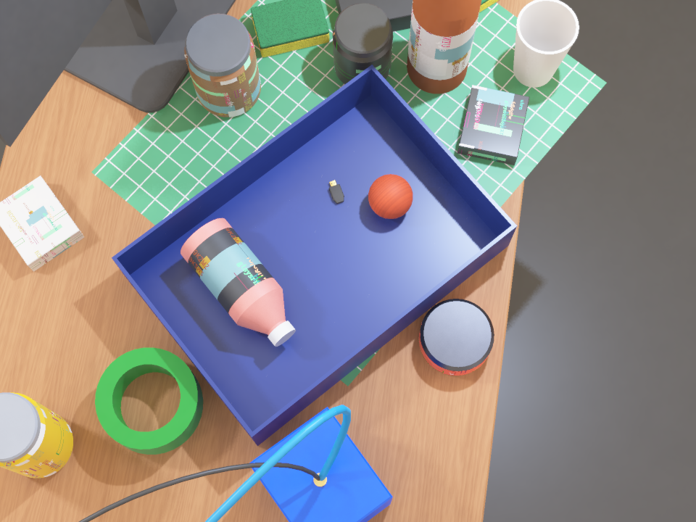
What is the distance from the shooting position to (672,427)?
78.64 inches

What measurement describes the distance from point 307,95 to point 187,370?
383 millimetres

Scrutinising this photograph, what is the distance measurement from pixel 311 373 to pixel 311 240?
16.2 cm

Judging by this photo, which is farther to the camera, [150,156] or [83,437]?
[150,156]

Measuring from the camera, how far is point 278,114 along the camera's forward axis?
1.408 meters

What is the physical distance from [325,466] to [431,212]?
1.183ft

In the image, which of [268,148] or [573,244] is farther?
[573,244]

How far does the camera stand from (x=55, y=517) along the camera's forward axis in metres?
1.270

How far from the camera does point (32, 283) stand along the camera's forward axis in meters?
1.348

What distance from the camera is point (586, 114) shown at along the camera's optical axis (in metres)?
2.169

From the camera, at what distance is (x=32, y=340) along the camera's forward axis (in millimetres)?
1328

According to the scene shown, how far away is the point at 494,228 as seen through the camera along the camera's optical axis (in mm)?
1345

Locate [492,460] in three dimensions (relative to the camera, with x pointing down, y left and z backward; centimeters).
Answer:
(34.9, -25.3, -198.4)

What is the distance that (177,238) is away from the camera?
1.359 m

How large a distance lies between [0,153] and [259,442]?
1117mm

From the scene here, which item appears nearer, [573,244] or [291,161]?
[291,161]

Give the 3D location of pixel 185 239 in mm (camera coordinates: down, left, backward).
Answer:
(-26, 194, -1359)
